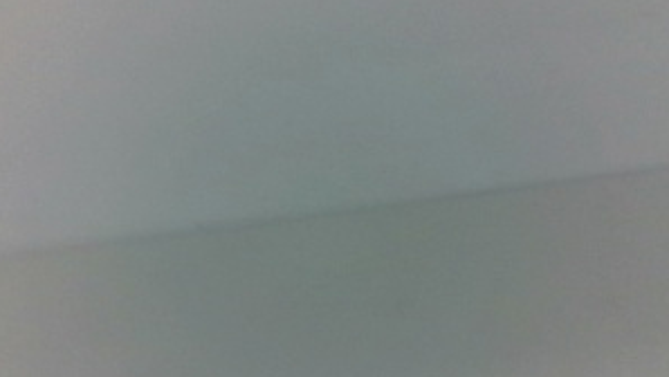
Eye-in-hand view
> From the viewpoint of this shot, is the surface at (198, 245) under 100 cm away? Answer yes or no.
yes
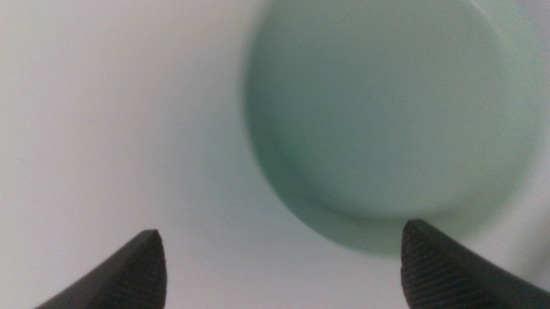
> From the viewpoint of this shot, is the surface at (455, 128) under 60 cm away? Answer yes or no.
yes
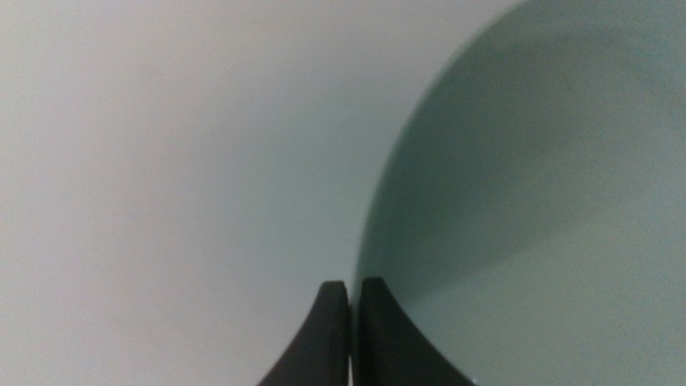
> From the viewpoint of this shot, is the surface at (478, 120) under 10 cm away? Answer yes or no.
no
